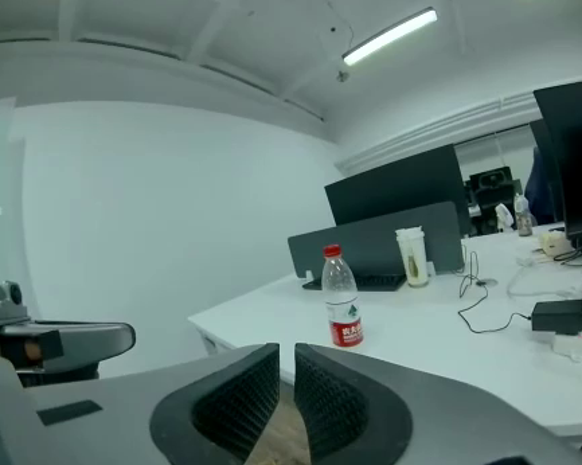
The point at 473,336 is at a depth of 28.2 centimeters.
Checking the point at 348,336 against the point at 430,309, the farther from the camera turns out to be the point at 430,309.
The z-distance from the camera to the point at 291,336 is 51.8 centimeters.
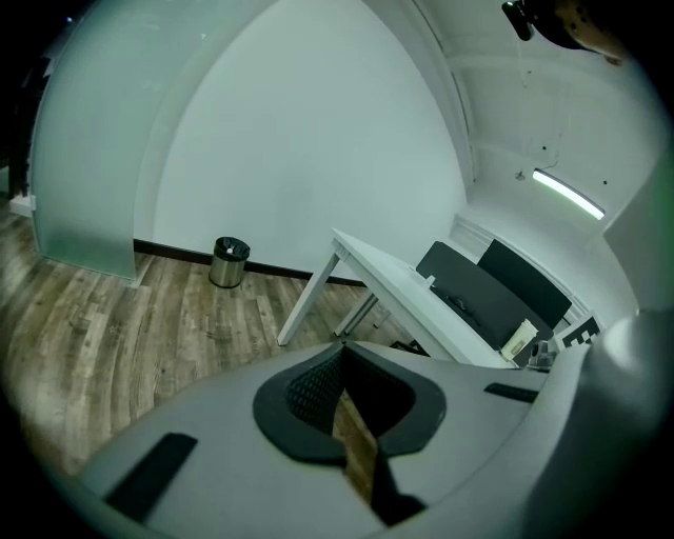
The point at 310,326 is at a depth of 117.1 centimeters.
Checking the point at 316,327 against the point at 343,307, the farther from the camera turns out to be the point at 343,307.
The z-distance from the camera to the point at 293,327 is 83.6 centimeters.
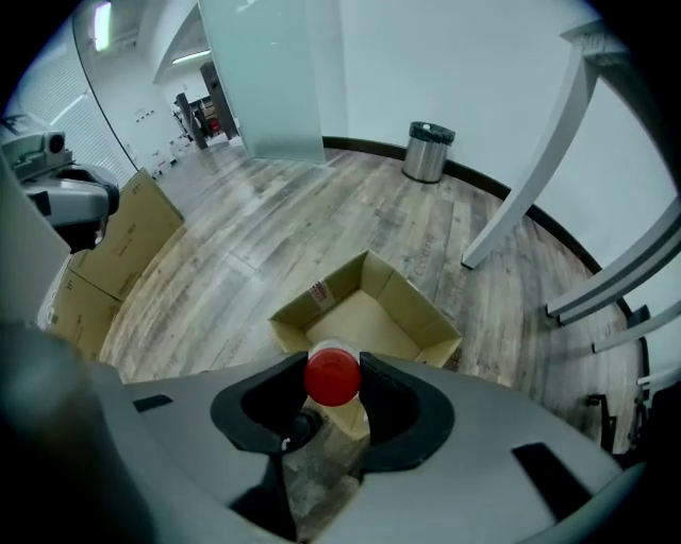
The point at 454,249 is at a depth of 55.2 centimeters.
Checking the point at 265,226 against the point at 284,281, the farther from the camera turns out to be the point at 265,226.
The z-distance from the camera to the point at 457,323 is 42.2 centimeters.
